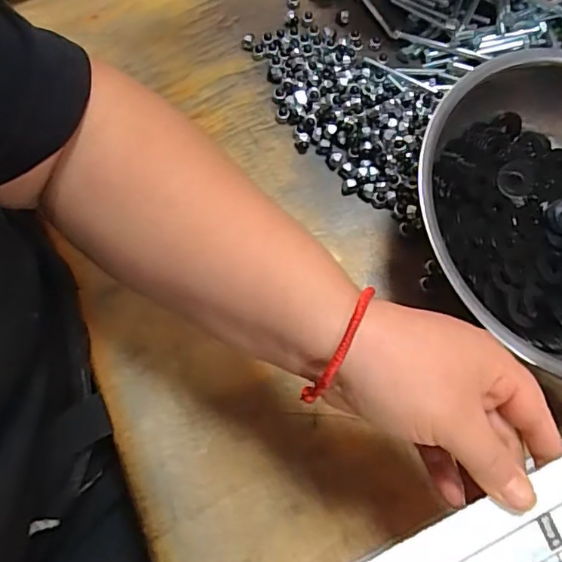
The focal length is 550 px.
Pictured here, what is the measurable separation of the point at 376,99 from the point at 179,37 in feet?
0.722

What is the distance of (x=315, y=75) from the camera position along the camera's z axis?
0.489 m

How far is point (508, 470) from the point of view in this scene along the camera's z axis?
0.905ft

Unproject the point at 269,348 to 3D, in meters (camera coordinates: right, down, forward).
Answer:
(-0.005, 0.032, 0.296)

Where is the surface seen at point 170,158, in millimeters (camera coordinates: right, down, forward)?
(-61, -69, 294)

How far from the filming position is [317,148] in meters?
0.487

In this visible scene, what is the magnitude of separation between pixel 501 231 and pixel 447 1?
260 millimetres

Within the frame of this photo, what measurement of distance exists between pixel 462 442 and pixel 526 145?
0.311m

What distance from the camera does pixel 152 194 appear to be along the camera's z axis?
0.288 meters

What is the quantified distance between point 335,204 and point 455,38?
0.685ft

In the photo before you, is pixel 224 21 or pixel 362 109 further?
pixel 224 21

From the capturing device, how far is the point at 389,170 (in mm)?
470

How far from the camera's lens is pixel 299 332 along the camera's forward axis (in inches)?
10.76

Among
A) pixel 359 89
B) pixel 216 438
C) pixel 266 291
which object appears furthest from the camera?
pixel 359 89

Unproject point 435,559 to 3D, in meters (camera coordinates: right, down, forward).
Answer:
(0.071, 0.123, 0.278)

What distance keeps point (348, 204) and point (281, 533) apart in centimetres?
25.4

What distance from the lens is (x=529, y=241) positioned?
0.463m

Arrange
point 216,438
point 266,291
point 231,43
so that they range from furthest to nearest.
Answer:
point 231,43 → point 216,438 → point 266,291

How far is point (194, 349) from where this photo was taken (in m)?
0.439

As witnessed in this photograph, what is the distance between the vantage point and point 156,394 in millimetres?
434

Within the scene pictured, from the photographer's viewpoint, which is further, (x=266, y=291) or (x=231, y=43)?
(x=231, y=43)

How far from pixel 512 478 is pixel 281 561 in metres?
0.192
